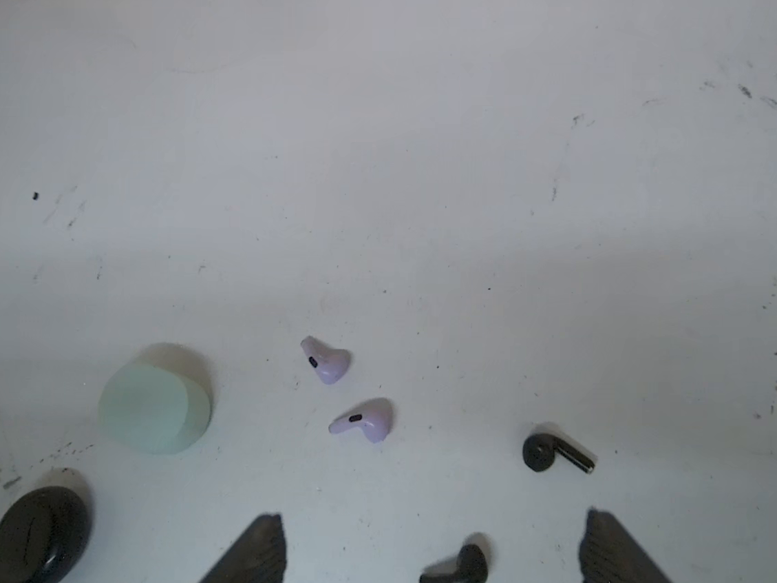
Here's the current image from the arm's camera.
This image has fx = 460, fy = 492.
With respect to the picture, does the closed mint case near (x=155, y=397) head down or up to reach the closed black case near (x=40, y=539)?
down

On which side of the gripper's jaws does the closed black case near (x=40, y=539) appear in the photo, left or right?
left

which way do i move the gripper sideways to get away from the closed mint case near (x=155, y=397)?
right

